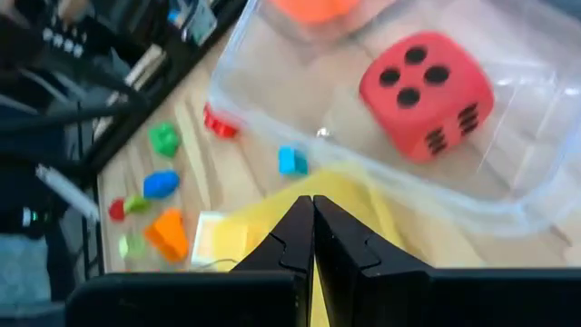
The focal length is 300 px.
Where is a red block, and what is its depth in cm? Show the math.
Location: (222, 128)
Edge pixels: (203, 111), (232, 137)
Span in pixels = √((232 − 203)² + (137 − 111)²) = 39 px
Actual span ≈ 6.1 cm
Depth = focal length × actual span ÷ span in pixels = 300 × 6.1 ÷ 39 = 46.9 cm
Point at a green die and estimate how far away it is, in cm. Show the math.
Location: (164, 137)
Edge pixels: (157, 125), (173, 157)
Span in pixels = √((173 − 157)² + (157 − 125)²) = 36 px
Actual span ≈ 6.6 cm
Depth = focal length × actual span ÷ span in pixels = 300 × 6.6 ÷ 36 = 55.0 cm
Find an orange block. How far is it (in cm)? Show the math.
Location: (164, 232)
Edge pixels: (157, 219), (187, 250)
Span in pixels = √((187 − 157)² + (250 − 219)²) = 43 px
Actual span ≈ 6.4 cm
Depth = focal length × actual span ÷ span in pixels = 300 × 6.4 ÷ 43 = 44.7 cm
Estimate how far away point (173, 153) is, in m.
0.53
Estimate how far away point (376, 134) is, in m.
0.33
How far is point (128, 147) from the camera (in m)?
0.64
